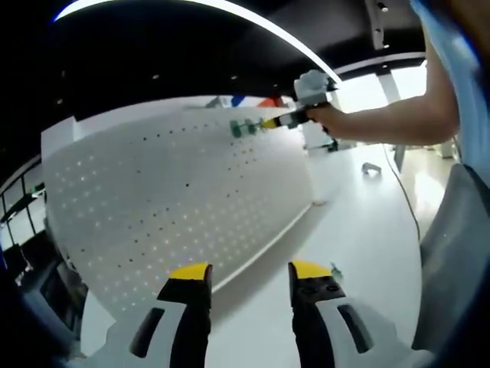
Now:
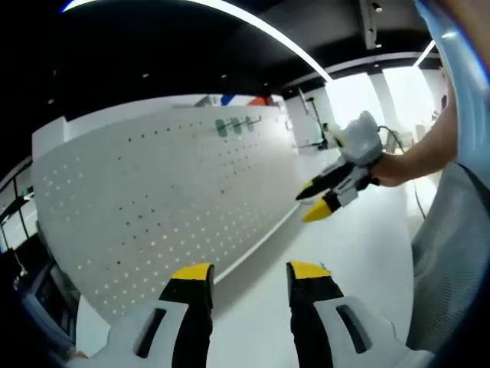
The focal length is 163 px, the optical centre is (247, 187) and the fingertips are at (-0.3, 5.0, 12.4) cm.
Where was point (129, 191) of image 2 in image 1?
[142, 190]
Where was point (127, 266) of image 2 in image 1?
[139, 263]
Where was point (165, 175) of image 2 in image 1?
[178, 175]
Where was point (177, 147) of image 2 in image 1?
[190, 147]
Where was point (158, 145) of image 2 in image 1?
[170, 146]
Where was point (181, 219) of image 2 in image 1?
[194, 218]
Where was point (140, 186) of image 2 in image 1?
[154, 186]
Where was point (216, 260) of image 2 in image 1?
[228, 258]
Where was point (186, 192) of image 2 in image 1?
[198, 192]
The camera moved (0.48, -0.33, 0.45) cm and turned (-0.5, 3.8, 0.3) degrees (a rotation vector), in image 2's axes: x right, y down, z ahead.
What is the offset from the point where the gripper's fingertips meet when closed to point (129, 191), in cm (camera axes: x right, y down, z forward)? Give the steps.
In image 1: (142, 190)
Lens distortion: too large to triangulate
Depth by eye ≈ 21.4 cm
Right of the camera ≈ -19.4 cm
Down from the camera ≈ 0.6 cm
Offset = (right, down, depth) - fingertips = (-19.4, 0.6, 21.4) - (-0.3, 5.0, 12.4) = (-19.1, -4.4, 9.0) cm
Between the fingers? no
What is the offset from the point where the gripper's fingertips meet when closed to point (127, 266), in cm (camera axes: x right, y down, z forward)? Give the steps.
In image 1: (139, 263)
Lens distortion: too large to triangulate
Depth by eye ≈ 19.5 cm
Right of the camera ≈ -20.4 cm
Down from the camera ≈ 13.3 cm
Offset = (right, down, depth) - fingertips = (-20.4, 13.3, 19.5) - (-0.3, 5.0, 12.4) = (-20.1, 8.3, 7.1) cm
Between the fingers? no
